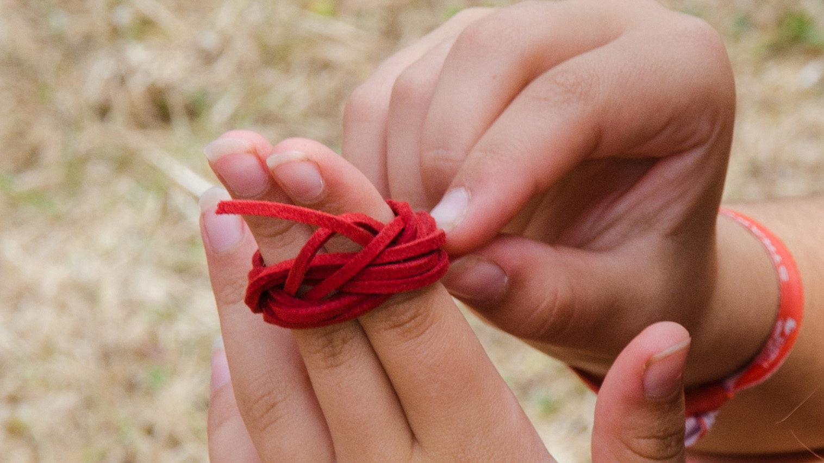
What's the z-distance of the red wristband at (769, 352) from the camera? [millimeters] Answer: Approx. 237 mm.
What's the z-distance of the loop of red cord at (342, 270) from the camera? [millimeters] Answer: Approx. 162 mm.
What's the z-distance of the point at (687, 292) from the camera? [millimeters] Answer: Approx. 213 mm.
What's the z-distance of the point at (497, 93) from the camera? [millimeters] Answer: Approx. 197 mm.
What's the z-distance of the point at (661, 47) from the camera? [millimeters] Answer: Approx. 198 mm.
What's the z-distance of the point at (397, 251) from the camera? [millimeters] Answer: Approx. 164 mm.
